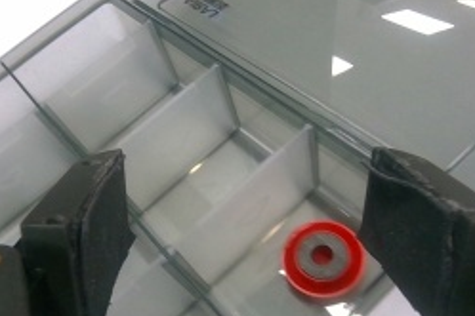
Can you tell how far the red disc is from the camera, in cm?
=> approximately 15.1cm
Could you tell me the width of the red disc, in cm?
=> approximately 2.7cm
